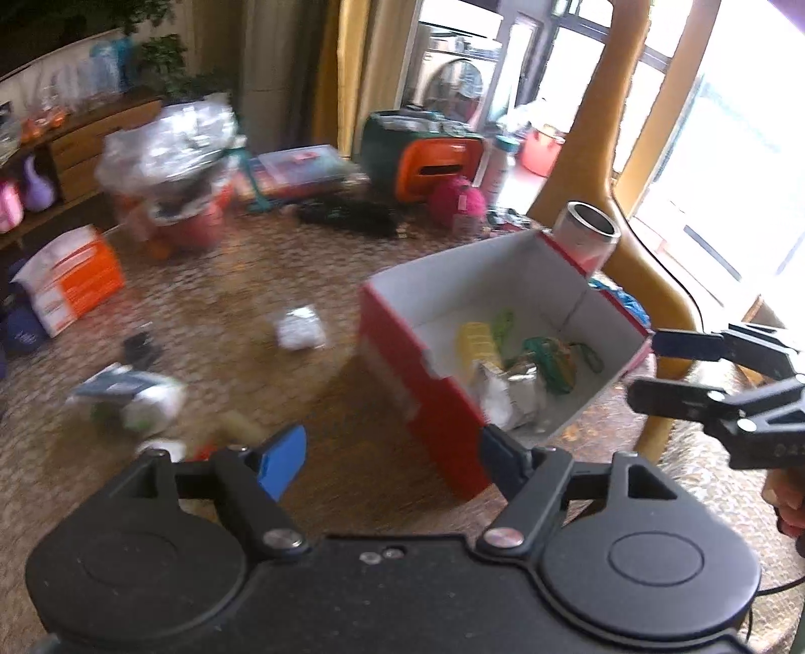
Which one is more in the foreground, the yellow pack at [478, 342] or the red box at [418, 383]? the red box
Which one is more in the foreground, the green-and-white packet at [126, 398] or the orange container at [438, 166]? the green-and-white packet
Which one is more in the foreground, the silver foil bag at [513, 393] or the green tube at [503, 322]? the silver foil bag
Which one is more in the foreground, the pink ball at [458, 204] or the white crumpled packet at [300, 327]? the white crumpled packet
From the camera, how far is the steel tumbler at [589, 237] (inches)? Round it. 18 in
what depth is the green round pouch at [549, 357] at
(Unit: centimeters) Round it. 41 cm
